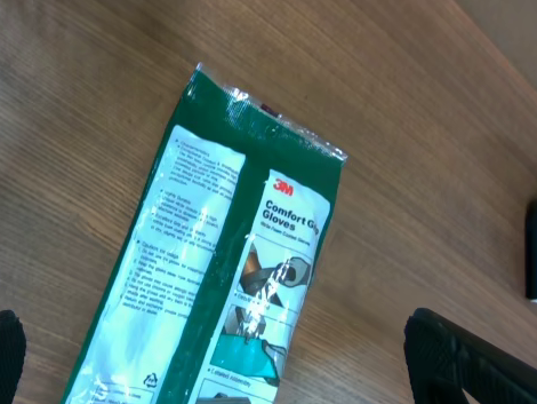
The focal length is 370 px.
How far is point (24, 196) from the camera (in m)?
0.21
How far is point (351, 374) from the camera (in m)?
0.28
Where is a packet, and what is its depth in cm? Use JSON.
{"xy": [189, 337], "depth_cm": 22.1}
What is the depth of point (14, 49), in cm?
21.5
